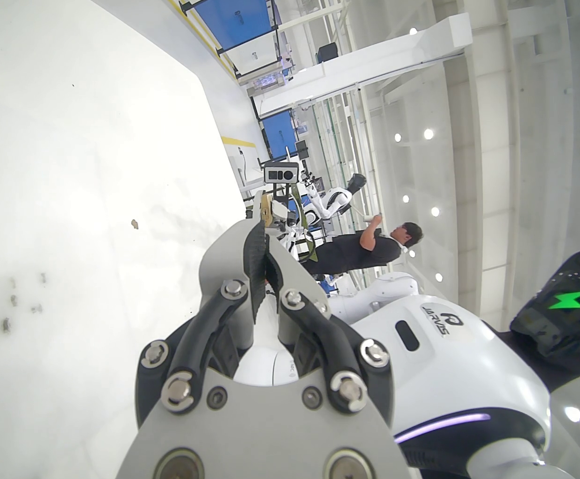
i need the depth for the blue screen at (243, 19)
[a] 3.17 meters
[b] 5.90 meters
a

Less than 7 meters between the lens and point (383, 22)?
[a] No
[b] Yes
b

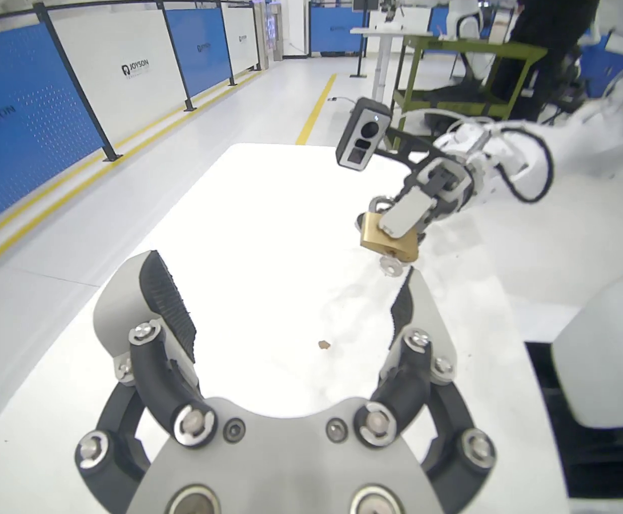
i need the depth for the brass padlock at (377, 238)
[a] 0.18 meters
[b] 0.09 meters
a

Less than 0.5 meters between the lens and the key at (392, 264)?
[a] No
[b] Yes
b

